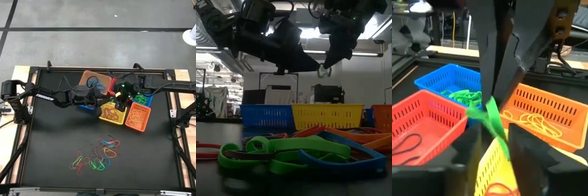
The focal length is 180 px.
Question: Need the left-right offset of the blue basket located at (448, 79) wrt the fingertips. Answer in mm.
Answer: left 85

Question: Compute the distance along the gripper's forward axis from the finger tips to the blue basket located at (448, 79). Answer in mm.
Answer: 318

